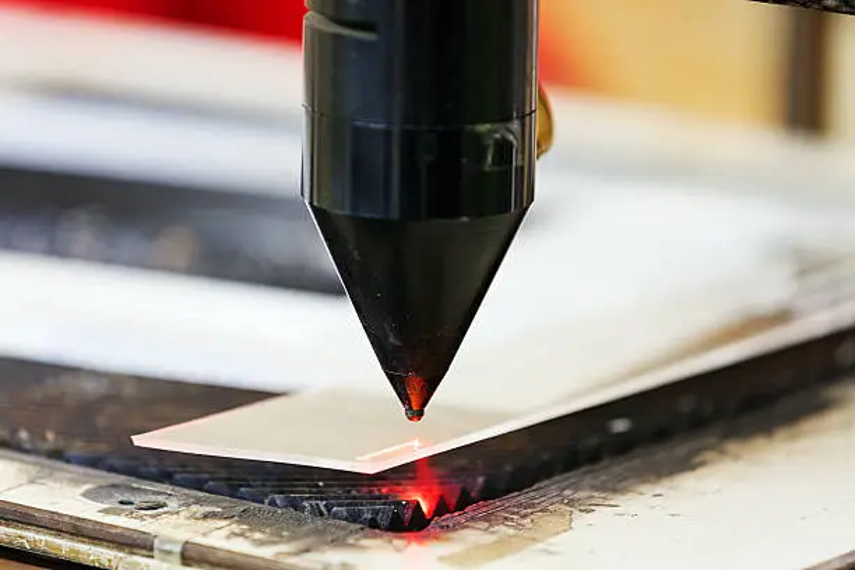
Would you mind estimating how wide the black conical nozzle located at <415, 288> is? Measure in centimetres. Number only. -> 2.9
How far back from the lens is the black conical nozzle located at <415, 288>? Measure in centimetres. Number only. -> 41.5
